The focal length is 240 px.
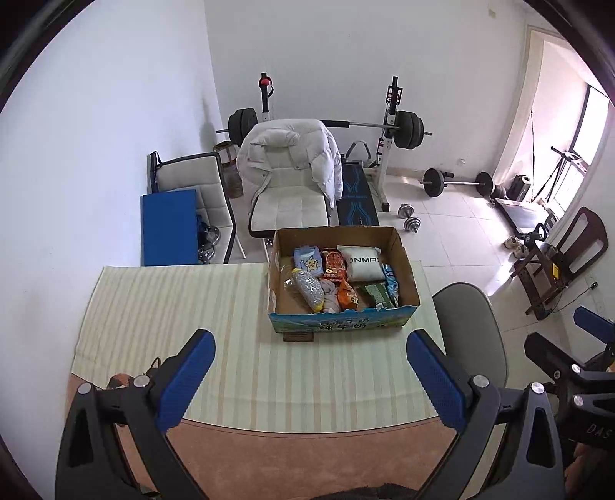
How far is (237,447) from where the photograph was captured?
0.371 metres

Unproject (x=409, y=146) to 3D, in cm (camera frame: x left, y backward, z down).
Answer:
(-71.2, -152.0, -85.4)

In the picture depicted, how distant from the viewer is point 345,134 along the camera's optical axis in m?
1.805

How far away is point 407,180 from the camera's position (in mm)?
2145

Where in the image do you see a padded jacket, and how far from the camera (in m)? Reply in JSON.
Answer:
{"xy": [321, 148], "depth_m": 1.199}

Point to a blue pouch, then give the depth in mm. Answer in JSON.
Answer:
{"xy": [307, 261], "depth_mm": 648}

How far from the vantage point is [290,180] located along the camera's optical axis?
1.387 m

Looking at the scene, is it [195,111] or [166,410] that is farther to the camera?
[195,111]

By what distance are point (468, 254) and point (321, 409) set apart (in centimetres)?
168.0

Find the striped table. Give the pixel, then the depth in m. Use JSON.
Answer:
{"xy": [192, 307], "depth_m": 0.579}

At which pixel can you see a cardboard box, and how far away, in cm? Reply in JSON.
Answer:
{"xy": [406, 265], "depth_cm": 56.2}

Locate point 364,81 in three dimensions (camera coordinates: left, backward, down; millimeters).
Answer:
(-404, -1459, -1428)

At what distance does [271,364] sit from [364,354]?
0.725ft

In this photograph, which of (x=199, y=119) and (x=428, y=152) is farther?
(x=428, y=152)

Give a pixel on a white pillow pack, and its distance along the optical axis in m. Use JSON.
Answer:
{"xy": [363, 263], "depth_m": 0.620}

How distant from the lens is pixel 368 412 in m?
0.438

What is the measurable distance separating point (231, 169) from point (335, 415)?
6.413 ft

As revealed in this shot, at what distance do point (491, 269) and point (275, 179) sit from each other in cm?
173.4

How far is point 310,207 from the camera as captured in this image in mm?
1305

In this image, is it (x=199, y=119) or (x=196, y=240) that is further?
(x=199, y=119)

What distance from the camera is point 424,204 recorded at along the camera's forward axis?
191.2cm

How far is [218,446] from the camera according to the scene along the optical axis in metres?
0.365
